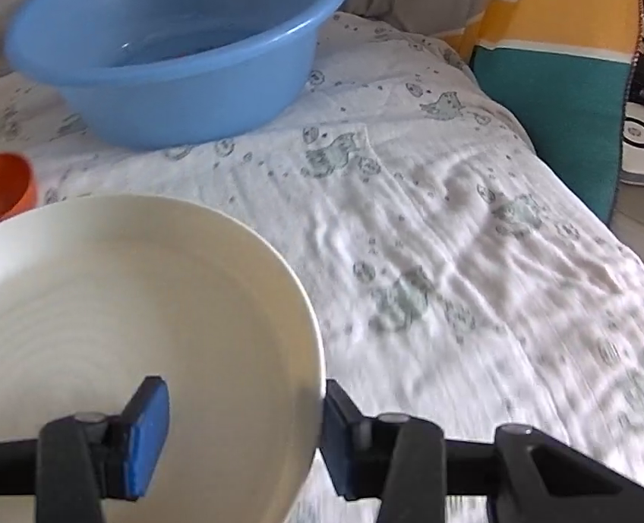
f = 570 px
1. Report the depth value at pixel (325, 53). No need to be exact.
Around 0.48m
2. distance camera pixel (113, 250)
No need to be exact.
Around 0.20m
3. Checking: how far is pixel (179, 515) from my camera right now? No need to be exact.
Around 0.14m
